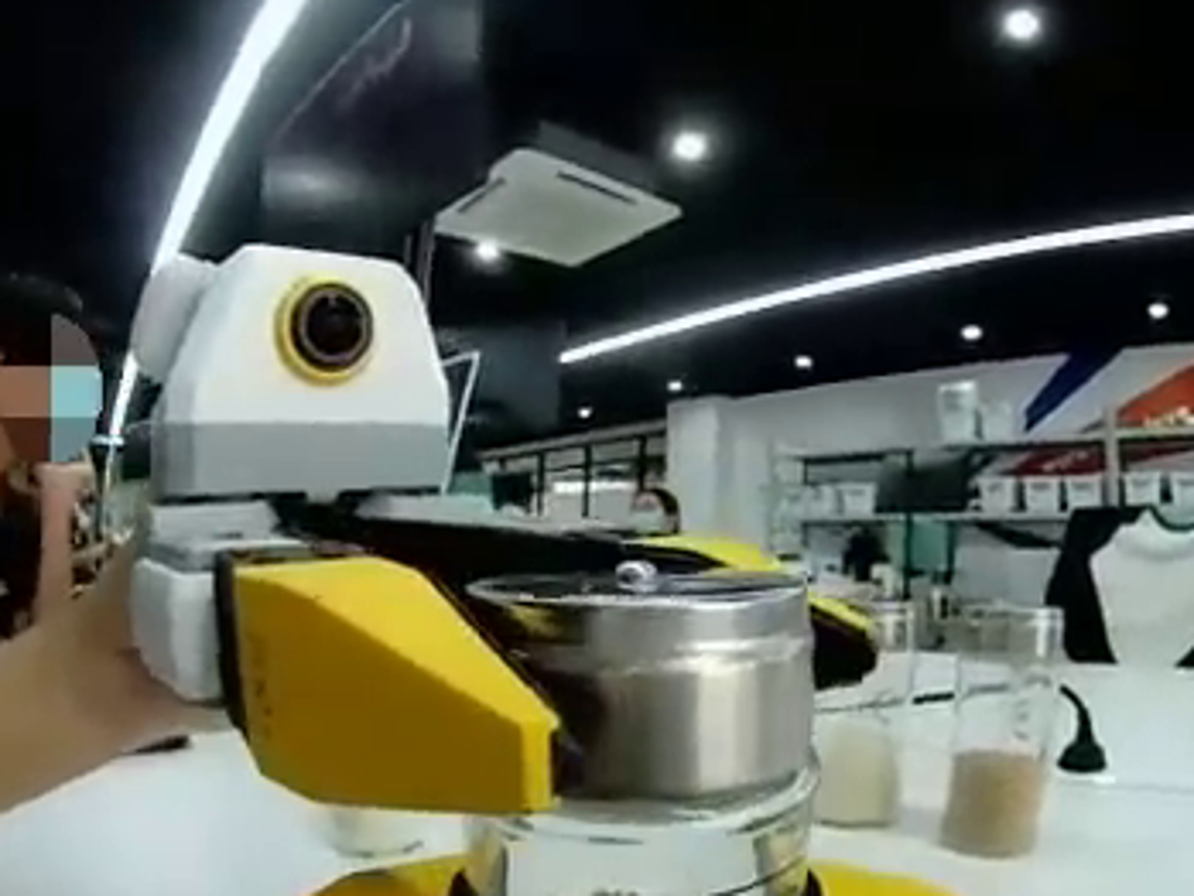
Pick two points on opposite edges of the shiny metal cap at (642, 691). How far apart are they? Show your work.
Physical size ≈ 2.3 cm
Edges: (638, 583), (647, 798)
Size in pixels = √((647 − 638)² + (798 − 583)²) = 215 px
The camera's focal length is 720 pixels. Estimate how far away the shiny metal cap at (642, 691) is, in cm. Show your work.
Distance from the camera = focal length × physical size / size in pixels = 720 × 2.3 / 215 = 7.7 cm
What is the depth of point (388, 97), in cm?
70.3
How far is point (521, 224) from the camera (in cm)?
332.6
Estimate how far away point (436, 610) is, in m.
0.072
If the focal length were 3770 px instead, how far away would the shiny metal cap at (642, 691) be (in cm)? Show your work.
Distance from the camera = focal length × physical size / size in pixels = 3770 × 2.3 / 215 = 40.3 cm
